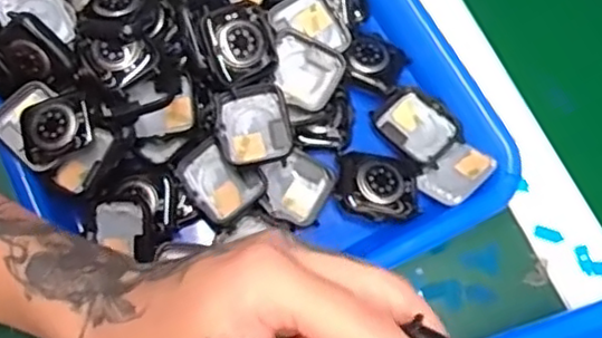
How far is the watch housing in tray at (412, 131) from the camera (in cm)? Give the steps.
Endpoints: (387, 97), (446, 151)
True span ≈ 4.7 cm
Span in the image = √((446 - 387)² + (151 - 97)²) = 80 px
Focal length ≈ 690 px
Distance = focal length × true span / span in the image = 690 × 4.7 / 80 = 40.5 cm
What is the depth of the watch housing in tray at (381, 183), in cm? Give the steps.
Endpoints: (335, 189), (417, 189)
True span ≈ 4.4 cm
Span in the image = 417 - 335 = 82 px
Distance = focal length × true span / span in the image = 690 × 4.4 / 82 = 37.0 cm
